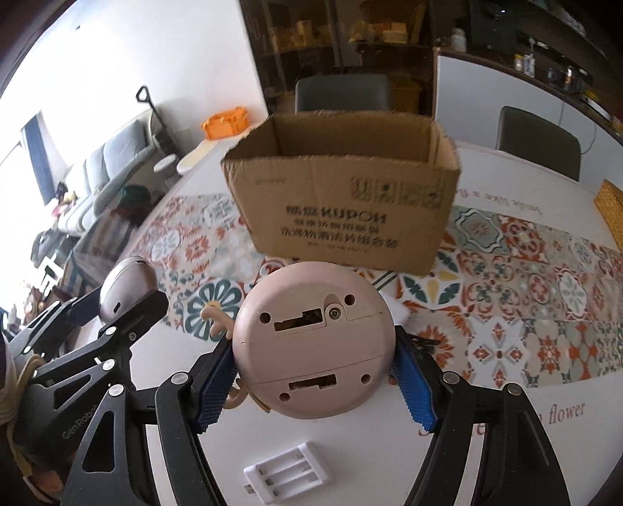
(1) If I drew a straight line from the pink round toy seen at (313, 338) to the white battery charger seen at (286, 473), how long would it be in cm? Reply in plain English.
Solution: About 19.2 centimetres.
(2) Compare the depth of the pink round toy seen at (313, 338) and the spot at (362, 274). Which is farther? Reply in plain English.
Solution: My answer is the spot at (362, 274).
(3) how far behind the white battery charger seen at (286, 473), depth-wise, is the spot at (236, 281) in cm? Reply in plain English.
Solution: Something like 14.9 centimetres.
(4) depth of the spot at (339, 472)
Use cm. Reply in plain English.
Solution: I'd say 16.7 centimetres.
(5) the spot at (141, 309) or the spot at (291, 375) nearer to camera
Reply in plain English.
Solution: the spot at (291, 375)
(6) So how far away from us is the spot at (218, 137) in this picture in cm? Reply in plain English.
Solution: Roughly 136.8 centimetres from the viewpoint.
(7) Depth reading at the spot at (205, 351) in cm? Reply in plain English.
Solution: 26.3 centimetres, roughly.
